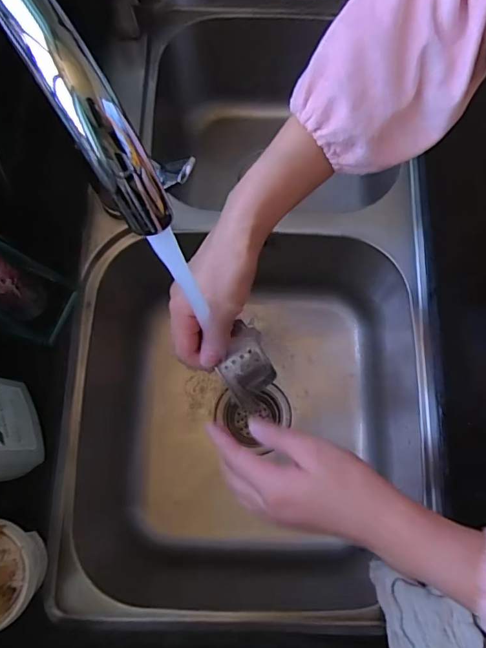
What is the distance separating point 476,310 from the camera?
0.50 m

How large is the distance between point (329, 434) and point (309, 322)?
0.551ft

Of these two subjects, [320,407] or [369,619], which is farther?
[320,407]

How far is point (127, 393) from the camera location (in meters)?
0.70

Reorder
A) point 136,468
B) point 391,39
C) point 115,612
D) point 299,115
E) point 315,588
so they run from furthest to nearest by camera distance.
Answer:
1. point 136,468
2. point 315,588
3. point 115,612
4. point 299,115
5. point 391,39

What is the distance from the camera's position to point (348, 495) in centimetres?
28.4

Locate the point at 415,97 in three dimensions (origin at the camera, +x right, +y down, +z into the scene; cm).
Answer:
(11.3, -14.6, 29.4)

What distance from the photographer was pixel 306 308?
0.68 meters

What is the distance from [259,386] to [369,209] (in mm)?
269

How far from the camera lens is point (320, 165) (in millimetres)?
330

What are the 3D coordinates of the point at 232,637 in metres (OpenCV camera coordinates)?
(-0.009, 0.287, 0.416)

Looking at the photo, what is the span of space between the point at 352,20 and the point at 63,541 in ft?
1.68

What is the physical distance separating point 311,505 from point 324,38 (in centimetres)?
29.7

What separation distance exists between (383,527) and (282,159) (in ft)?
0.82

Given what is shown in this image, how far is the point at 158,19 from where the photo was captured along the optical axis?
634mm

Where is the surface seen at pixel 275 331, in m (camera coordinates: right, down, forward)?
(0.051, 0.011, 0.692)

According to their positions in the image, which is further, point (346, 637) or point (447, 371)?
point (447, 371)

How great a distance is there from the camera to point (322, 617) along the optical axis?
43.4 centimetres

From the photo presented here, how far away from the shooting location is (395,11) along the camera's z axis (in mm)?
269

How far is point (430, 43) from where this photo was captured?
280mm

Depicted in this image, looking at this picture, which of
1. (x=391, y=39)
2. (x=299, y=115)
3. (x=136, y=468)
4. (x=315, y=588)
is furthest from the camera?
(x=136, y=468)

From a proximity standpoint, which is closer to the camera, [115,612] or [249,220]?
[249,220]

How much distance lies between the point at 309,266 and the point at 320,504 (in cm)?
42.0
